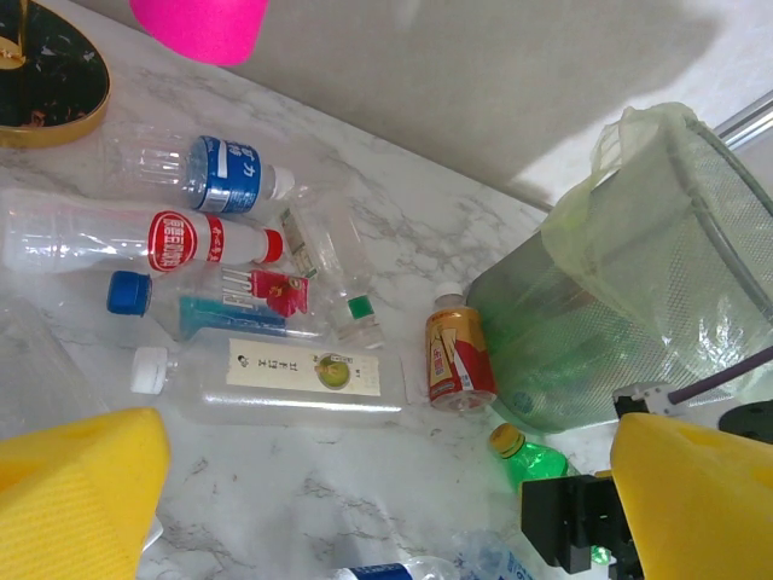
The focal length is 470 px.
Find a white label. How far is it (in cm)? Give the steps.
Pixel: (271, 376)
Edges: (302, 391), (306, 348)
Apparent size = √((306 - 302)² + (391 - 348)²) = 43 px
Real size ≈ 3.3 cm
Depth = focal length × real size / apparent size = 470 × 3.3 / 43 = 36.1 cm
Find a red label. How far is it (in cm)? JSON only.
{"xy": [173, 241], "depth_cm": 34.5}
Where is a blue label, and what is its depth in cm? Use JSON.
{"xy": [213, 177], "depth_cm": 38.6}
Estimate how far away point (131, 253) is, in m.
0.328
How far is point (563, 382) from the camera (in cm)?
44.8
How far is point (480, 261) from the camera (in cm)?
64.1
